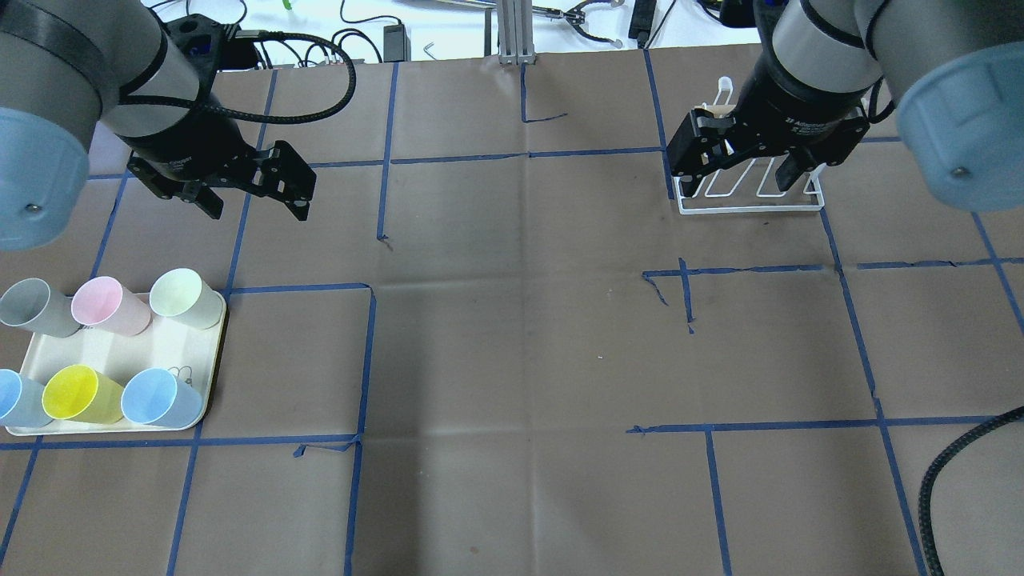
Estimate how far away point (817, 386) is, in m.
0.794
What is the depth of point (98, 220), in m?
0.978
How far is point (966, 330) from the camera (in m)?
0.814
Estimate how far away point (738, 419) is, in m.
0.775
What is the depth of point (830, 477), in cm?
74.1
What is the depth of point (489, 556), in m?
0.724
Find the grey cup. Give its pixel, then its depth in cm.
(28, 303), 86.3 cm
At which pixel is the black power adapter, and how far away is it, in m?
(398, 46), 1.194 m
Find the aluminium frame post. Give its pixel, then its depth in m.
(514, 18), 0.975 m
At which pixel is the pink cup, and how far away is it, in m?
(102, 302), 0.861 m
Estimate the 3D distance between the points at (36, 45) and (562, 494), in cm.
68.4
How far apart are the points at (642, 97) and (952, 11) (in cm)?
82.6
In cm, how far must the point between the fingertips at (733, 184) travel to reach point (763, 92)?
15.4
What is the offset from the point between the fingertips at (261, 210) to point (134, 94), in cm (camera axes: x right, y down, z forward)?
1.1, -4.8, -20.7
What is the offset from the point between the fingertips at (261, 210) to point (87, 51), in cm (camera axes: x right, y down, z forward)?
2.8, -5.0, -27.0
